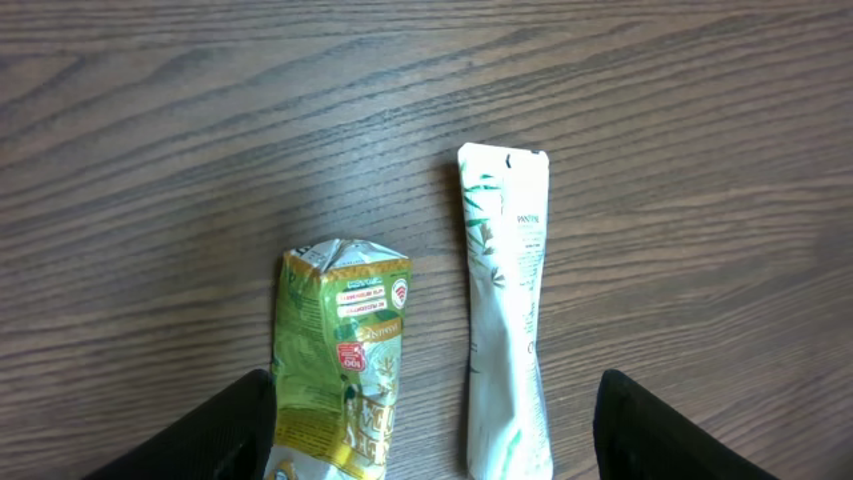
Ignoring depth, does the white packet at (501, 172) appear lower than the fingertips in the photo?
no

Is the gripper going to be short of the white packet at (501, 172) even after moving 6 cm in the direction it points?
yes

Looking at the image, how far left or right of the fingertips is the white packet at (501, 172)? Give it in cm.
3.8 cm to the right

